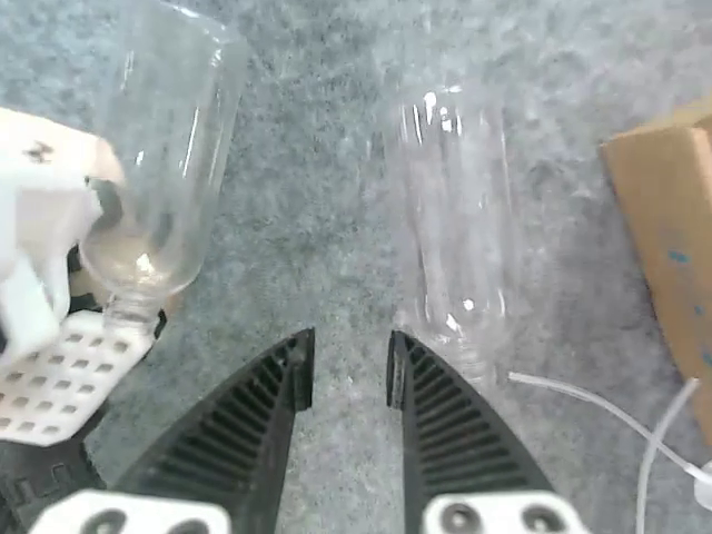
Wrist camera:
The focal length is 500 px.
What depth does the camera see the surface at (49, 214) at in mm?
150 millimeters
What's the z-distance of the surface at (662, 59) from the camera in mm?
212 millimeters
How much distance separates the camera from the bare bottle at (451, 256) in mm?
213 millimeters
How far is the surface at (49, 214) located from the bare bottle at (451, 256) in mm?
145 millimeters
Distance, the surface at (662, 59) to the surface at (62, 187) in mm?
233 millimeters
